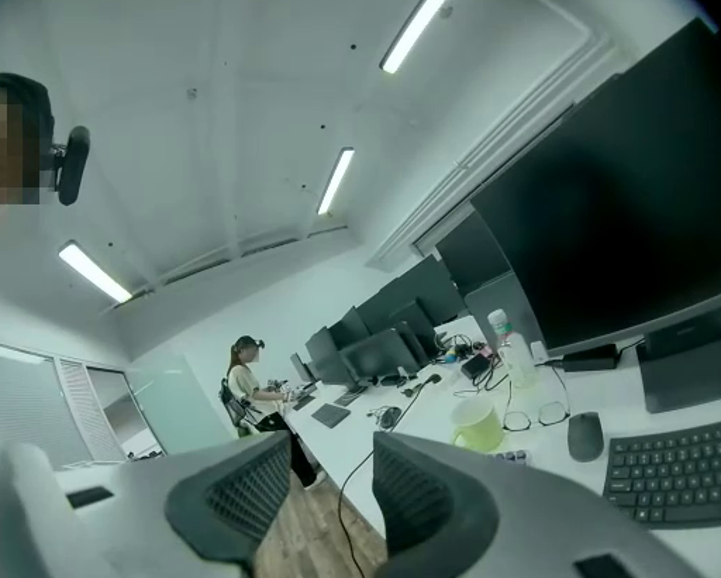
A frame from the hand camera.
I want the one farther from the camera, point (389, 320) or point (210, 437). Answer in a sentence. Point (210, 437) is further away.
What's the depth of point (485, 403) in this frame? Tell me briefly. Roughly 14.1 inches.
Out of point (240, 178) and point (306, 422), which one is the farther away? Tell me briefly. Point (240, 178), by depth.
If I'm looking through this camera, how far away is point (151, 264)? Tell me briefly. Roughly 91.8 inches.
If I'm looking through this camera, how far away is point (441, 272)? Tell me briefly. Depth: 38.7 inches.
